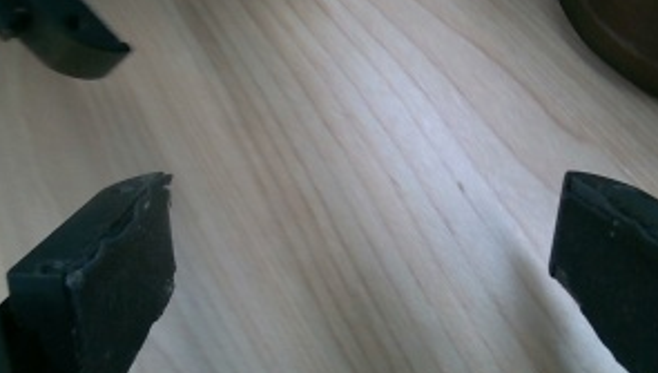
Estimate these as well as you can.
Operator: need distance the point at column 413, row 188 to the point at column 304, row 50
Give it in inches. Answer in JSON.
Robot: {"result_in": 2.3}
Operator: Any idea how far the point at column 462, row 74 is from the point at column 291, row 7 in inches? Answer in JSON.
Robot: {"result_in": 2.5}
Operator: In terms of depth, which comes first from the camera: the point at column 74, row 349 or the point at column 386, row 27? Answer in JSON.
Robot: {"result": "point at column 74, row 349"}
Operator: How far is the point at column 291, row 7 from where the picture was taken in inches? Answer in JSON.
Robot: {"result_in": 6.4}
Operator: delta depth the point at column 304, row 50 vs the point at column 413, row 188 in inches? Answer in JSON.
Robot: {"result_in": 0.9}
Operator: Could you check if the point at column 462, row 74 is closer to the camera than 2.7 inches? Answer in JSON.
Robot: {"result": false}
